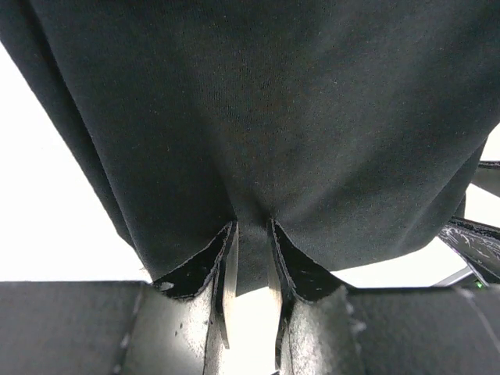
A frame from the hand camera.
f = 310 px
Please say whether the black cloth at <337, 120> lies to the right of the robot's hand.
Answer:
Yes.
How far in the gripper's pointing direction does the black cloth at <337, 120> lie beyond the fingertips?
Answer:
1.7 centimetres ahead.
